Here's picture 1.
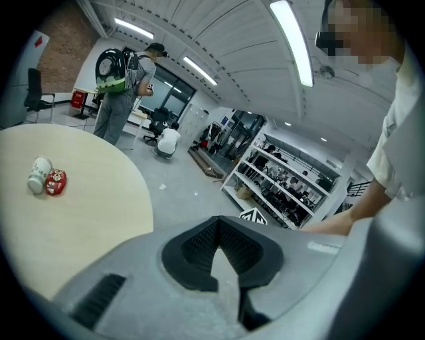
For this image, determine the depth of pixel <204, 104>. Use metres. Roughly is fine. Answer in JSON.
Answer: {"estimate_m": 4.2}
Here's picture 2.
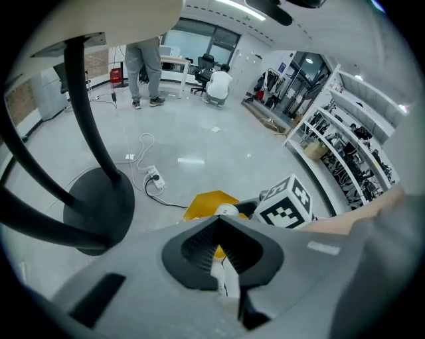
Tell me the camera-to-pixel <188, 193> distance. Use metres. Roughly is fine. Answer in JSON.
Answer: {"estimate_m": 0.6}
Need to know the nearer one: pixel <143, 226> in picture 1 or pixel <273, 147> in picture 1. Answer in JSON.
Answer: {"estimate": "pixel <143, 226> in picture 1"}
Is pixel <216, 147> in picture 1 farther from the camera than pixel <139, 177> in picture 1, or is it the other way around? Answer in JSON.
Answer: {"estimate": "pixel <216, 147> in picture 1"}
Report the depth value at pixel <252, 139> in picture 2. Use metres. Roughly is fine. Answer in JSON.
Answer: {"estimate_m": 1.5}
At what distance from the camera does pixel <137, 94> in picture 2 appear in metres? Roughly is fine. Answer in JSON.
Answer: {"estimate_m": 1.0}
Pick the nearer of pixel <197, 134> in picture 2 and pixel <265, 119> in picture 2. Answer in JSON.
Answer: {"estimate": "pixel <197, 134> in picture 2"}
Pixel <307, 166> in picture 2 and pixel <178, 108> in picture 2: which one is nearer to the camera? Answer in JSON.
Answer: {"estimate": "pixel <178, 108> in picture 2"}
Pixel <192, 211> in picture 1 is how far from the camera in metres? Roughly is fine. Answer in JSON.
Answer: {"estimate_m": 1.4}
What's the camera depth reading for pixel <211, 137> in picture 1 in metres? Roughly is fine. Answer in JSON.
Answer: {"estimate_m": 4.8}
